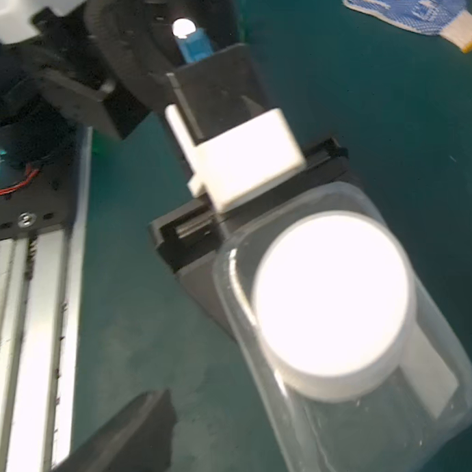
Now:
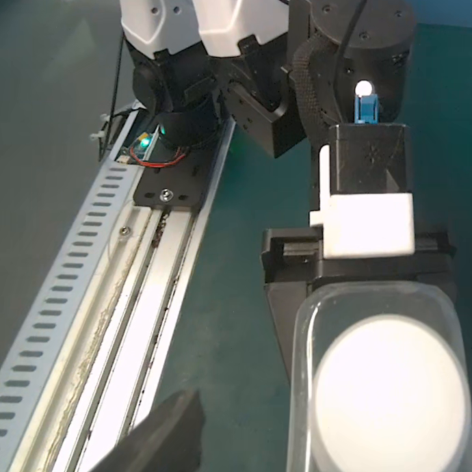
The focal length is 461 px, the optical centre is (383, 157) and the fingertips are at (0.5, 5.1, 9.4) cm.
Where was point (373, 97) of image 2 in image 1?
[198, 33]
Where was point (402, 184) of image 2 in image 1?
[264, 103]
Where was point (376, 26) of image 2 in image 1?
out of view
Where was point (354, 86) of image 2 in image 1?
[171, 28]
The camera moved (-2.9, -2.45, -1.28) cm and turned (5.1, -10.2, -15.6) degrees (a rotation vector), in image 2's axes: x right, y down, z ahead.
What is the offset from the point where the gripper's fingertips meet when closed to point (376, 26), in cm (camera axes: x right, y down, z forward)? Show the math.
Match in image 1: out of view, so can't triangulate
Estimated depth: about 26.9 cm
Right of the camera: about -0.4 cm
Down from the camera: about -7.1 cm
Offset = (right, down, depth) - fingertips = (-0.4, -7.1, 26.9) - (0.5, 5.1, 9.4) = (-0.9, -12.2, 17.5) cm
Is that point where the fingertips would close? no
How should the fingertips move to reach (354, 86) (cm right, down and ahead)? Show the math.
Match in image 1: (171, 28)
Lens distortion: small
Corrected for the turn = (171, 28) rotated by (-5.1, 10.2, 15.6) degrees = (300, 39)
Parallax in x = 300 - 354 = -54 px
Pixels from centre = 300 - 383 = -83 px
Depth = (focal length * move right - pixels from centre * move ahead) / parallax = (461 * (-2.9) - (-83) * (-1.28)) / (-54) = (-1336.9 - 106.24) / (-54) = -1443.14 / (-54) = 26.7 cm
Right of the camera: about -1.7 cm
Down from the camera: about -3.8 cm
Offset = (right, down, depth) - fingertips = (-1.7, -3.8, 26.7) - (0.5, 5.1, 9.4) = (-2.2, -8.9, 17.3) cm
Is that point where the fingertips would close? no
